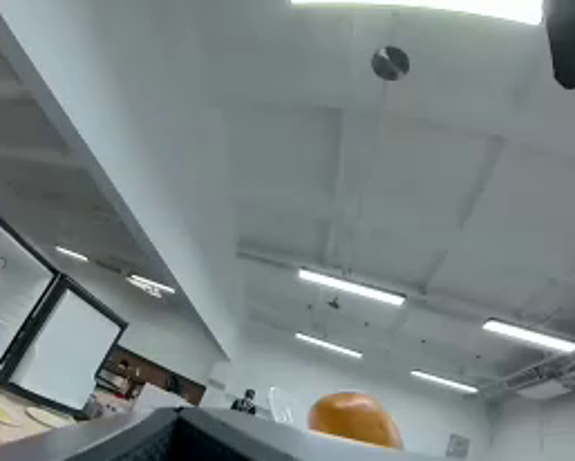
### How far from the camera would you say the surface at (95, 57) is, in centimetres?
179.1 cm

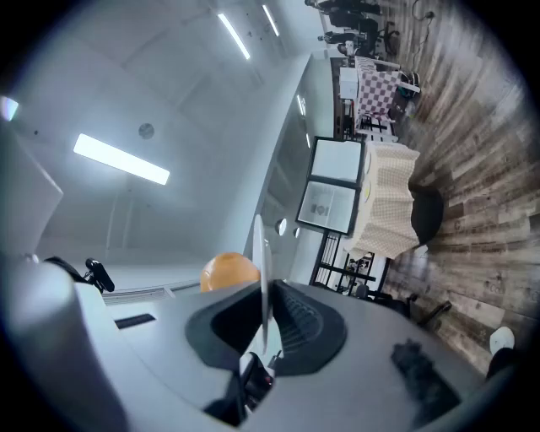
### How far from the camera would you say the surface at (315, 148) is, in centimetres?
104.4 cm

